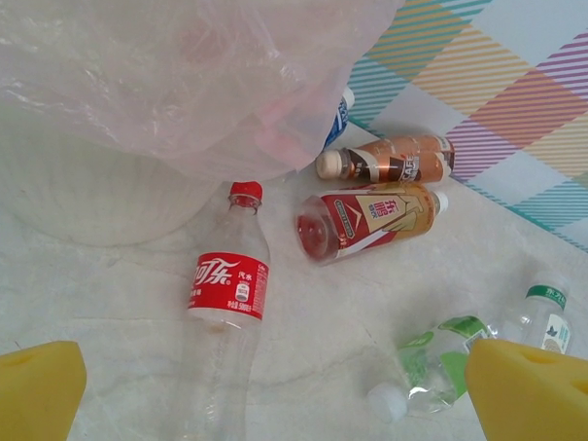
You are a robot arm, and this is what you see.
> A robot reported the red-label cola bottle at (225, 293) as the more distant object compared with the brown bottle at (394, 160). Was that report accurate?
no
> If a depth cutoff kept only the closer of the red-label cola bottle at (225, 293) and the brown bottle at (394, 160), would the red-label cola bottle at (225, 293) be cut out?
no
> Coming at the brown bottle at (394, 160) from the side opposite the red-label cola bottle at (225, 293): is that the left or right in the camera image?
right
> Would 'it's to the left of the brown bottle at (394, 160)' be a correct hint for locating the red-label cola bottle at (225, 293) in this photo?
yes
